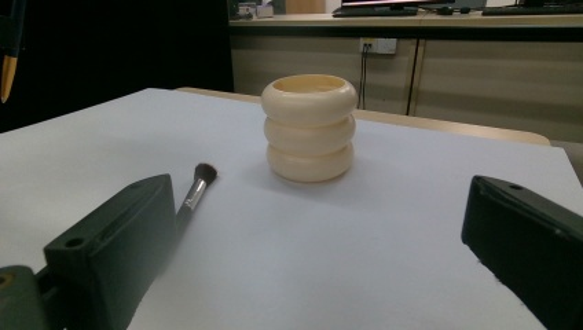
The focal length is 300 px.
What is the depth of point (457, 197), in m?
0.295
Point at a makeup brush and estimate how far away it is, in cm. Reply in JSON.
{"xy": [205, 172], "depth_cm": 33.3}
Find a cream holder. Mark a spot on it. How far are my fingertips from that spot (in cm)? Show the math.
Where the fingertips would meet: at (314, 181), depth ≈ 11.2 cm
Cream holder: at (308, 101), depth ≈ 28.3 cm
Ahead = object depth - fingertip depth = 28.3 - 11.2 = 17.1 cm
Right of the fingertips ≈ 0.8 cm
Down from the fingertips ≈ -6.6 cm
Total distance = √(ahead² + right² + down²) = √(17.1² + 0.8² + (-6.6)²) = 18.3 cm
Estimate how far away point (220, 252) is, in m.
0.246
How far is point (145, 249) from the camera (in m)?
0.071
